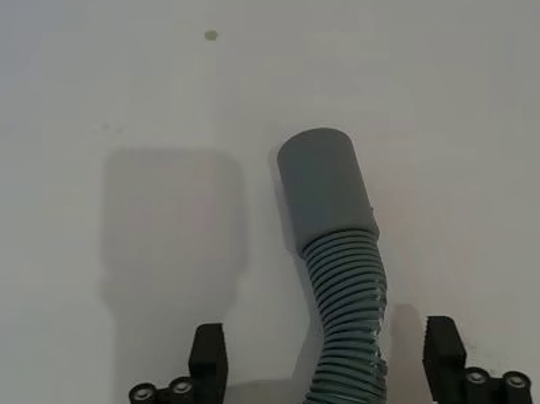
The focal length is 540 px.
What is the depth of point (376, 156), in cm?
22.6
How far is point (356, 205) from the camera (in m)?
0.180
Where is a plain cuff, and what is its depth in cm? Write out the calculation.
Pixel: (323, 183)
Endpoints: (284, 195), (362, 177)
Size in the image = √((362 - 284)² + (195 - 177)²) = 80 px
Actual size ≈ 2.8 cm
Distance from the camera = focal length × actual size / size in the image = 540 × 2.8 / 80 = 18.9 cm
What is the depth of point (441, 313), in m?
0.199
